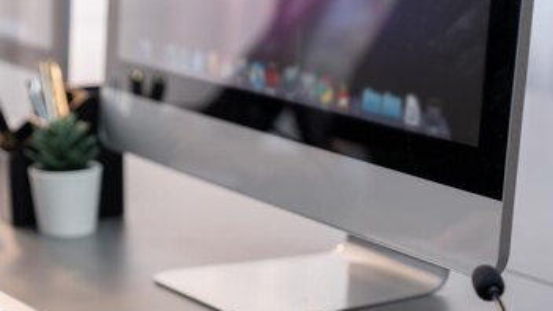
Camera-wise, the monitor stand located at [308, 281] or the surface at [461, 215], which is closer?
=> Measured from the camera, the closer of the monitor stand located at [308, 281] and the surface at [461, 215] is the surface at [461, 215].
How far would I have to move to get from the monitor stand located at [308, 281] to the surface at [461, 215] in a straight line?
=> The 3D distance between the monitor stand located at [308, 281] and the surface at [461, 215] comes to 0.22 metres.
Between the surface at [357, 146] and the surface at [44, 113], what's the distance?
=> distance from the surface at [357, 146] to the surface at [44, 113] is roughly 0.35 metres
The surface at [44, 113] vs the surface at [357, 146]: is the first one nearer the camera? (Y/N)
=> N
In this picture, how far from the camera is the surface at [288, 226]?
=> Measured from the camera, the surface at [288, 226] is 1.59 metres away.
